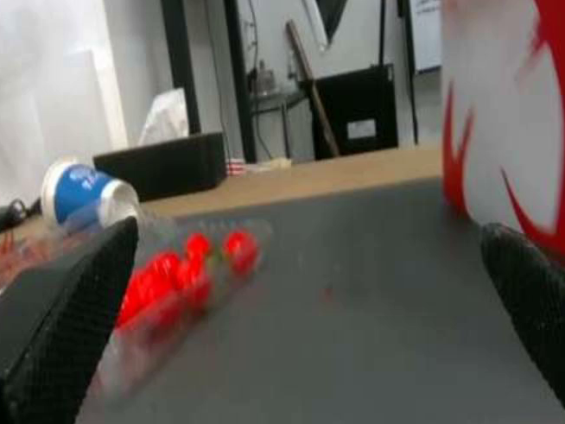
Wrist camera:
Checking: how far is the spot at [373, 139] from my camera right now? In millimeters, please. 2645 mm from the camera.
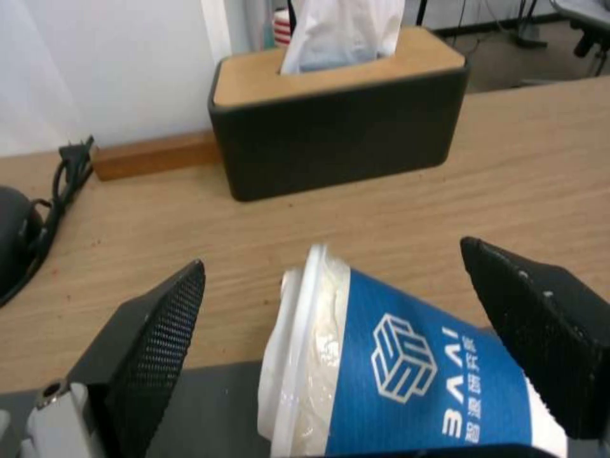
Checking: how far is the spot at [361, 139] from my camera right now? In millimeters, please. 308 mm from the camera.
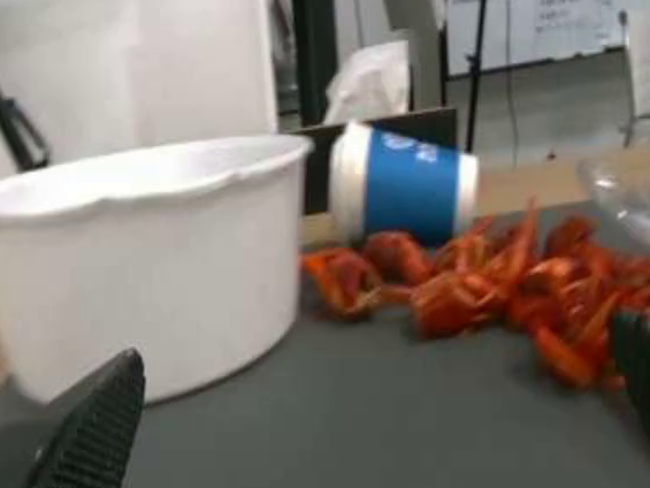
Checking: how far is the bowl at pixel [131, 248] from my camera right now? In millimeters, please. 283 mm from the camera.
